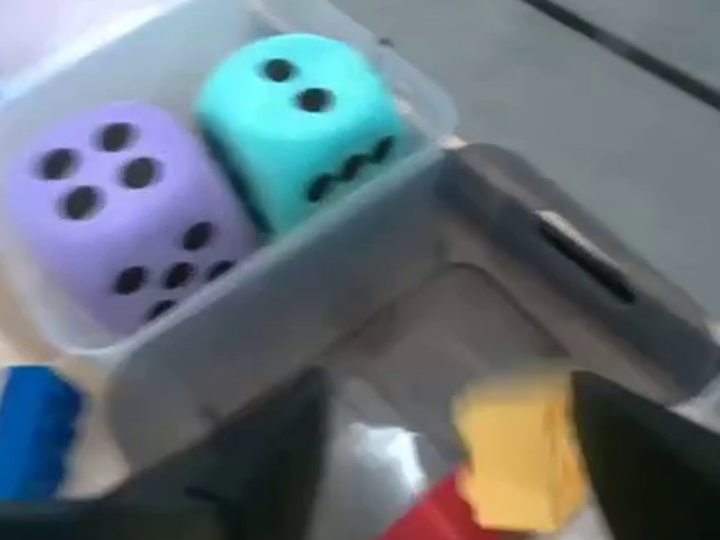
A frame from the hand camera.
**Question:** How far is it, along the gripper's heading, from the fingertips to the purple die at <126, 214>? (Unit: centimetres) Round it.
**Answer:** 12 cm

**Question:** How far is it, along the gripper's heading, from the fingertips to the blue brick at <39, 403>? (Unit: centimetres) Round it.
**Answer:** 11 cm

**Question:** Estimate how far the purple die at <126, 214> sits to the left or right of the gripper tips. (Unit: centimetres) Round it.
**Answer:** 12 cm to the left

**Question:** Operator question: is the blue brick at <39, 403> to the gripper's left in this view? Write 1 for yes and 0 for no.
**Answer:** 1

